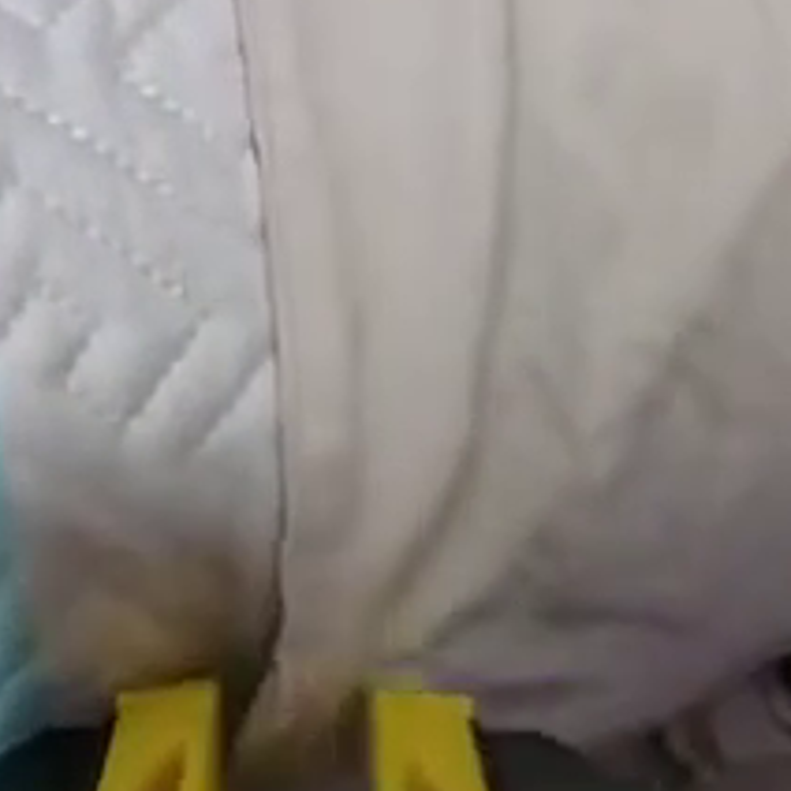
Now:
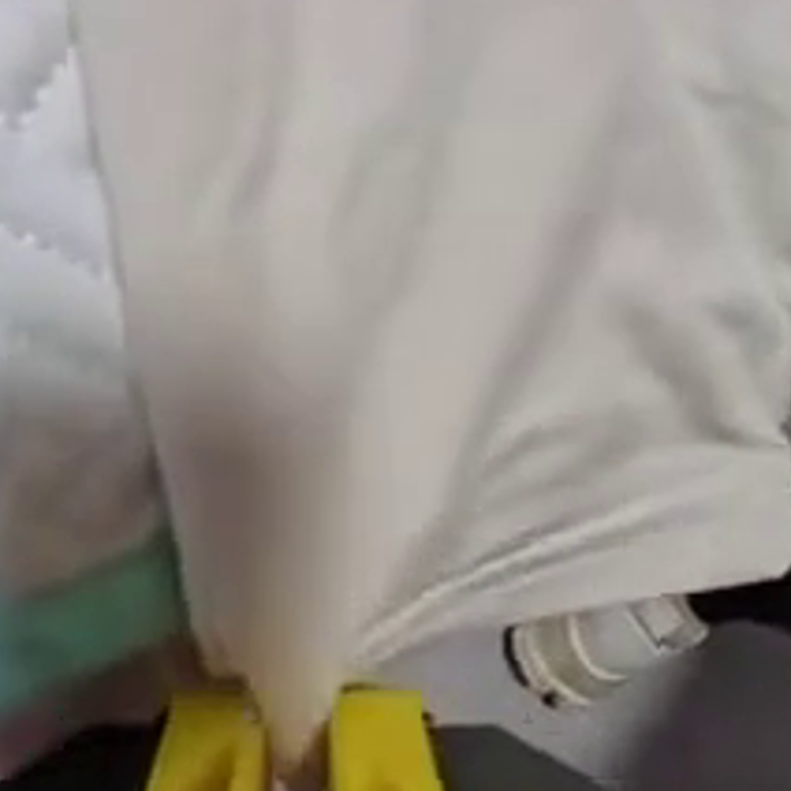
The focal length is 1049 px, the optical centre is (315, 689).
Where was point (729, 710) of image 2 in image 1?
out of view
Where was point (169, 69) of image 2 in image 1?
out of view
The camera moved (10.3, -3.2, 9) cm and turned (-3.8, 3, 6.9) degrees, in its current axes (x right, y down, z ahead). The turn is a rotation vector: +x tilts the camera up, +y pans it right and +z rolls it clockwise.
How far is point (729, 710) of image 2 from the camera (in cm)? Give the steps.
Same point in image 1: out of view, so can't triangulate
Depth ≈ 88.4 cm
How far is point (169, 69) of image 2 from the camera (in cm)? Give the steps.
Same point in image 1: out of view, so can't triangulate
Depth ≈ 11.0 cm
